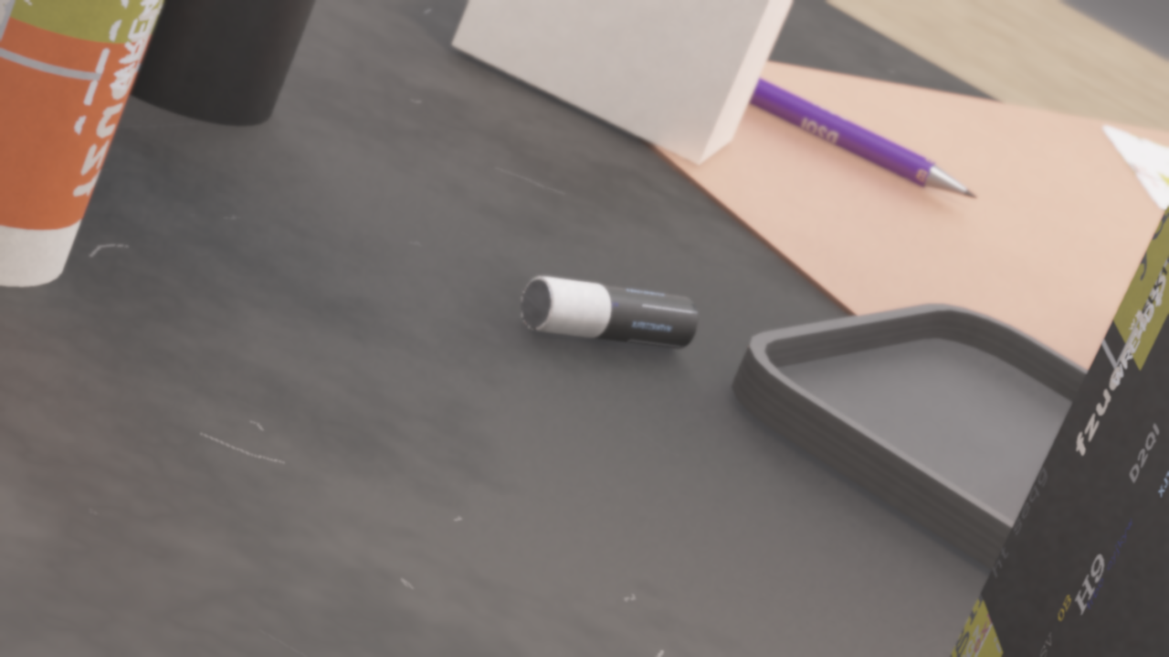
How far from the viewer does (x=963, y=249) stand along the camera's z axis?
47.33 inches

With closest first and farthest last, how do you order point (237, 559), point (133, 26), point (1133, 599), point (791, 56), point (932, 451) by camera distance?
point (1133, 599) < point (237, 559) < point (133, 26) < point (932, 451) < point (791, 56)

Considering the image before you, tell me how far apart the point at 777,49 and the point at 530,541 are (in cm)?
51.7

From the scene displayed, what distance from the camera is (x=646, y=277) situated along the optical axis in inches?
41.76

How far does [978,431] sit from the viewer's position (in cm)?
103.6

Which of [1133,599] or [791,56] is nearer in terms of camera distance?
[1133,599]

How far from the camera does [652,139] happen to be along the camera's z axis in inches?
46.19

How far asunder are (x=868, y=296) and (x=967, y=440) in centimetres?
10.3

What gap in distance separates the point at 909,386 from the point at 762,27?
16.3 centimetres

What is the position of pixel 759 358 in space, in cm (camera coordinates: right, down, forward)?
(4.6, 0.8, 99.0)

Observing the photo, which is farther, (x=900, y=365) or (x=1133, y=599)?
(x=900, y=365)

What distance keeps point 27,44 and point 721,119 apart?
0.363 metres

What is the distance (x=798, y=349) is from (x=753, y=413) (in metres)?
0.044

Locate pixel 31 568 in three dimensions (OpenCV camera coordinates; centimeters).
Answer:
(-11.1, 4.8, 75.0)

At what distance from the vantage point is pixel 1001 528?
94.9cm

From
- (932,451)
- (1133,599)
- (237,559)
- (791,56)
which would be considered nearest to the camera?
(1133,599)

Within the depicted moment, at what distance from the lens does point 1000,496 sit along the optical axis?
0.995 metres

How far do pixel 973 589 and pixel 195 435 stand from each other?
8.43 inches

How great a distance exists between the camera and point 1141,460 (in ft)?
2.274

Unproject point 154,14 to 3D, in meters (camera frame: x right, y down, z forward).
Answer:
(-0.100, -0.073, 0.869)

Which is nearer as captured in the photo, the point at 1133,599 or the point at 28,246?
the point at 1133,599

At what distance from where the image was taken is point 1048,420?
1.069m

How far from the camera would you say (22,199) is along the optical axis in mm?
866
